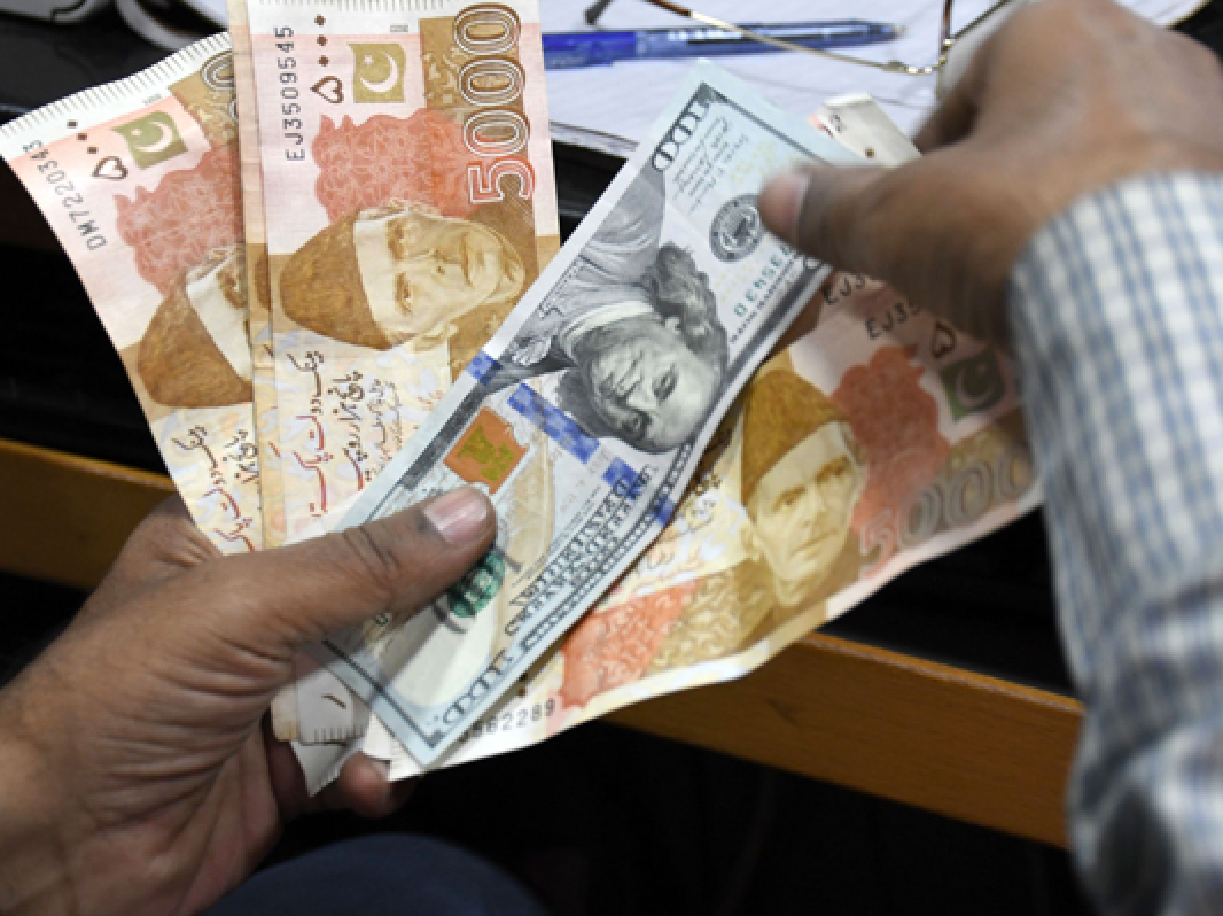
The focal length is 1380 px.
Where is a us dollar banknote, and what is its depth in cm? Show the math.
Position in the image: (588, 409)
Endpoints: (395, 733), (767, 106)
Apparent size = √((767 − 395)² + (733 − 106)²) = 729 px
Real size ≈ 16.2 cm
Distance from the camera = focal length × real size ÷ apparent size = 1380 × 16.2 ÷ 729 = 30.7 cm
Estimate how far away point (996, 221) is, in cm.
22.6
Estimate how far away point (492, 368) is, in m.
0.310
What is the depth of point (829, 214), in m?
0.254
